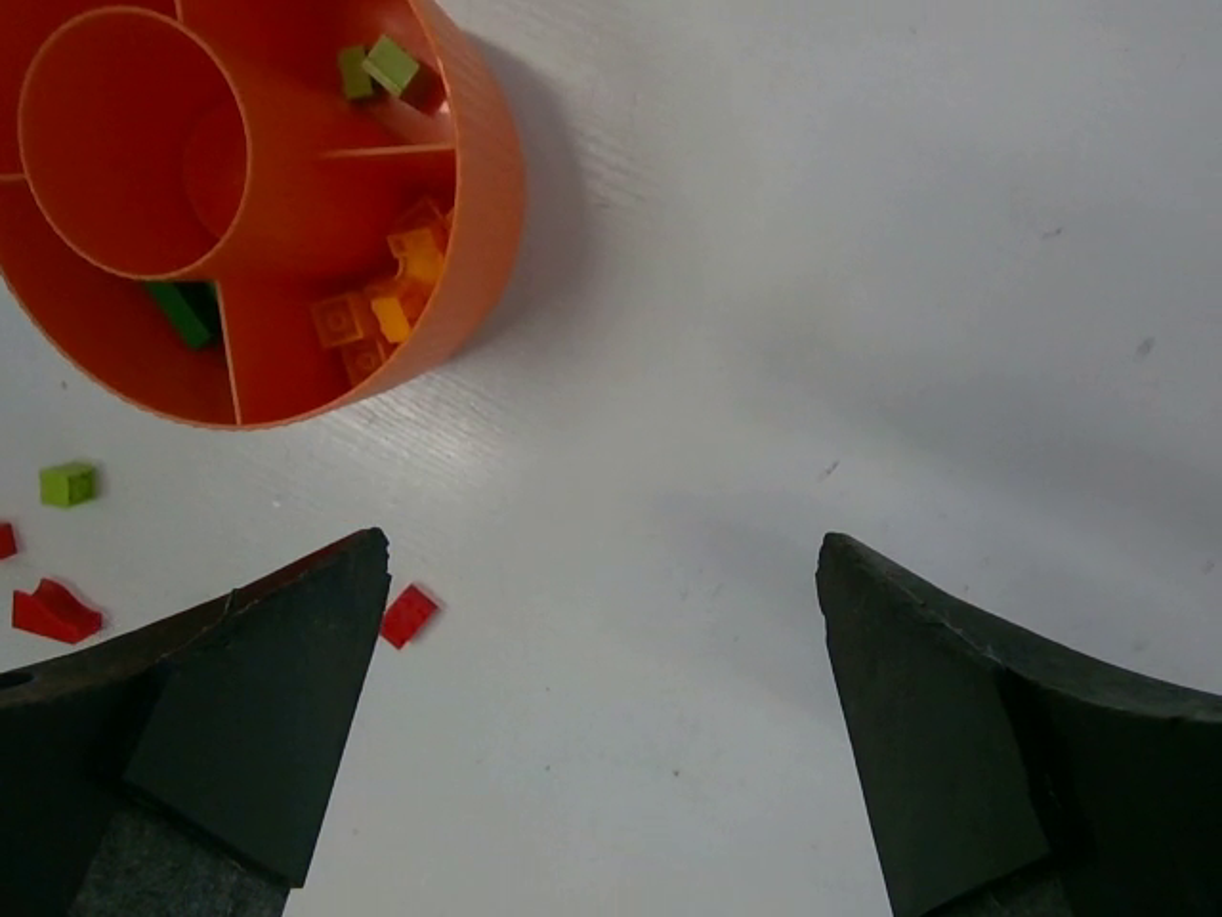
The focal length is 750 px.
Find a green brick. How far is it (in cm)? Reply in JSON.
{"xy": [65, 486], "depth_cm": 32.4}
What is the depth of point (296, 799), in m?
0.109
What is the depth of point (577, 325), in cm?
29.5
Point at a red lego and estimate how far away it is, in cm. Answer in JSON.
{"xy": [409, 612], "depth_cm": 32.4}
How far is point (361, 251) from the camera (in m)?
0.246
